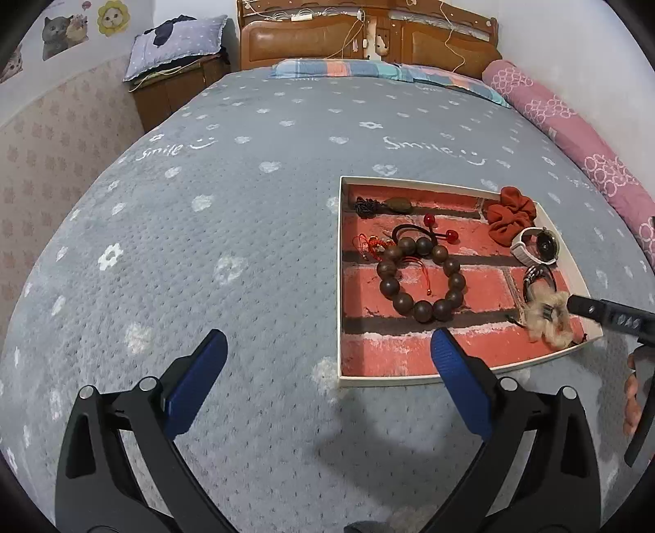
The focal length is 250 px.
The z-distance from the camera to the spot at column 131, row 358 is 178 mm.
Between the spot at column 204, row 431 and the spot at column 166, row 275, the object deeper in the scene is the spot at column 166, row 275.
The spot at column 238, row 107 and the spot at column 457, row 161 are 626 mm apart.
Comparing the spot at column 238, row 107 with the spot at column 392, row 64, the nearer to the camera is the spot at column 238, row 107.
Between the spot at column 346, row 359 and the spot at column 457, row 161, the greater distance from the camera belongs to the spot at column 457, row 161.
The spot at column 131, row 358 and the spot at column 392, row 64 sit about 1434 mm from each other.
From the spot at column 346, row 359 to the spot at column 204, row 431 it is 133 mm.
